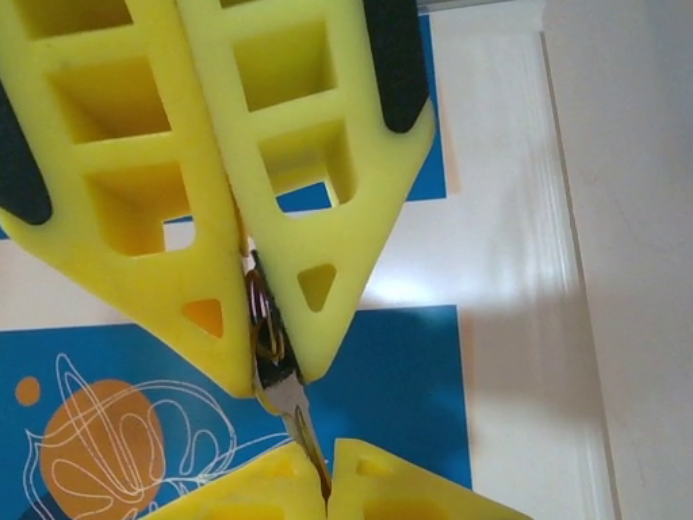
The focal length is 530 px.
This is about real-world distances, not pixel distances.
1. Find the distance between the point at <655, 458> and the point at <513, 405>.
~15.5 cm
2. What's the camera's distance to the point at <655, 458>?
~40.6 cm
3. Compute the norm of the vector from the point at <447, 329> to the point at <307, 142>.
~53.0 cm
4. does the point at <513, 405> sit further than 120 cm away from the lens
No
